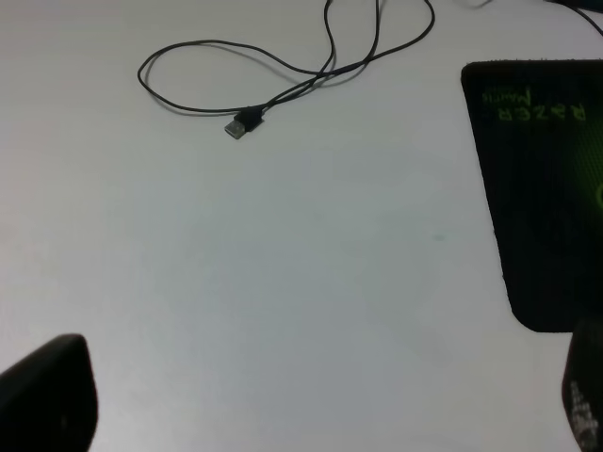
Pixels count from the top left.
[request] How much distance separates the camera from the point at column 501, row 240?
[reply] 40.6 centimetres
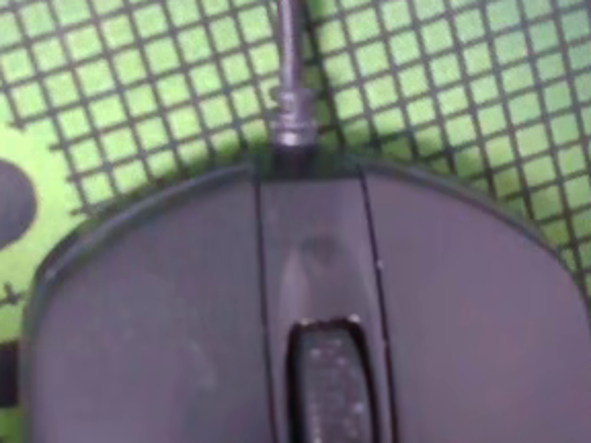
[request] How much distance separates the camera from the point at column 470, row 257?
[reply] 12.4 centimetres
